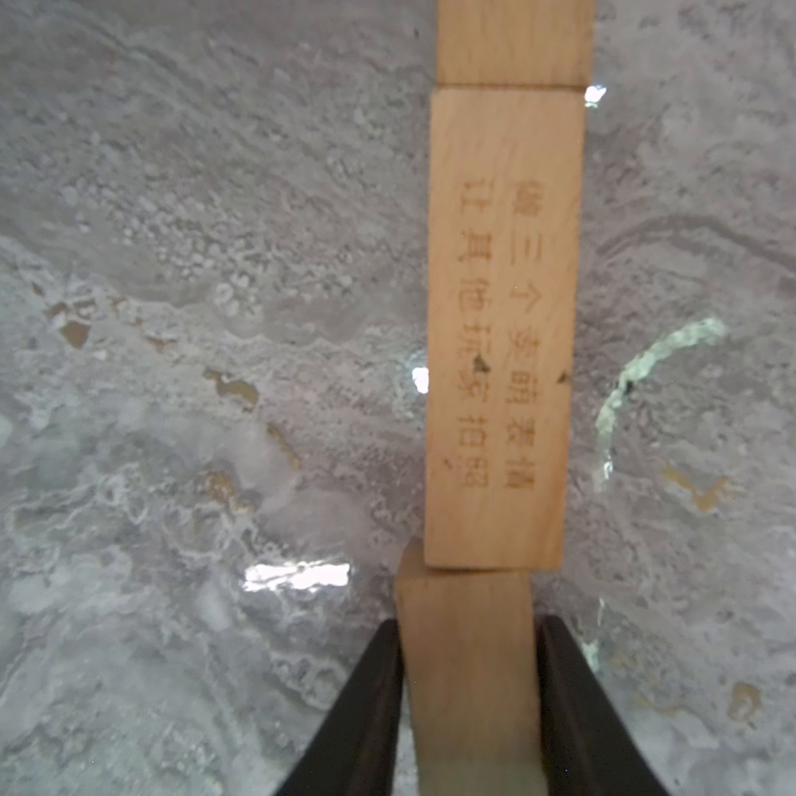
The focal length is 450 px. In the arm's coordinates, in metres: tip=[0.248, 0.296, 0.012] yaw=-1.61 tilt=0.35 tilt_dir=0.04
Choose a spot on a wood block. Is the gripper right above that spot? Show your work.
Wood block: pixel (466, 696)
Where the gripper would land: (468, 645)
Gap right in the image ≈ 0.000 m
Gap up in the image ≈ 0.000 m
Image right, in the arm's axes = (cos(yaw), sin(yaw)) = (cos(-1.61), sin(-1.61)) = (-0.039, -0.999)
Image up, in the arm's axes = (-sin(yaw), cos(yaw)) = (0.999, -0.039)
Move = gap right · image right + gap up · image up = 0.000 · (-0.039, -0.999) + 0.000 · (0.999, -0.039) = (0.000, 0.000) m
Target = tip + move = (0.248, 0.296) + (0.000, 0.000) = (0.248, 0.296) m
Length of the move = √(0.000² + 0.000²) = 0.000 m
Lined up (within 0.02 m)? 0.000 < 0.02, so yes
